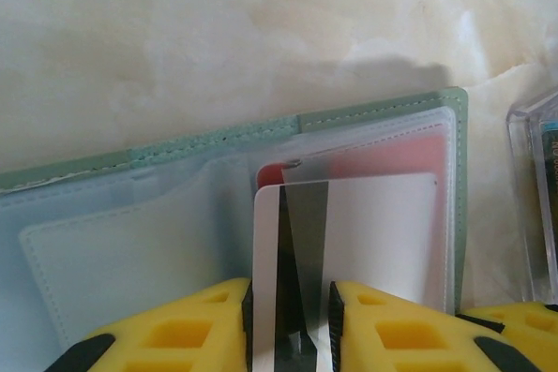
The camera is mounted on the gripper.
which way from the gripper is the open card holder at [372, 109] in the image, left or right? Right
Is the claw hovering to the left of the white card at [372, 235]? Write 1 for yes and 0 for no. 1
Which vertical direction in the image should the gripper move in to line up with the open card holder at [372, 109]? Up
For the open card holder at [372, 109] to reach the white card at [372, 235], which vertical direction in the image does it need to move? Down
